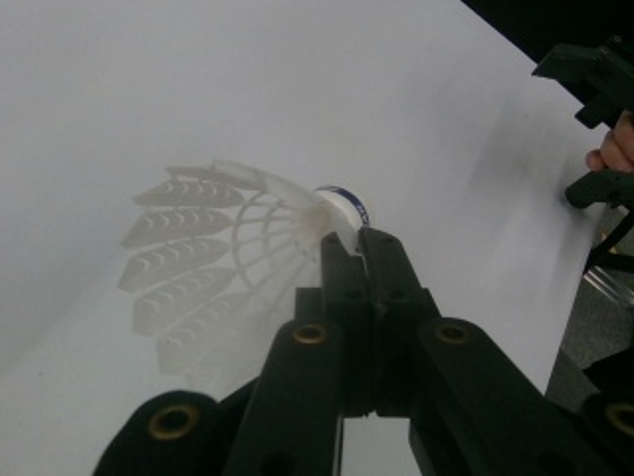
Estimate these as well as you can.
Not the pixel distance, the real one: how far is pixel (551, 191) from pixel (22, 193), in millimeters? 403 mm
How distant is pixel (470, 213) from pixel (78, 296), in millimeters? 278 mm
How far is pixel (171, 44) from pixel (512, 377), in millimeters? 309 mm
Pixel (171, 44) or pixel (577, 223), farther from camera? pixel (577, 223)
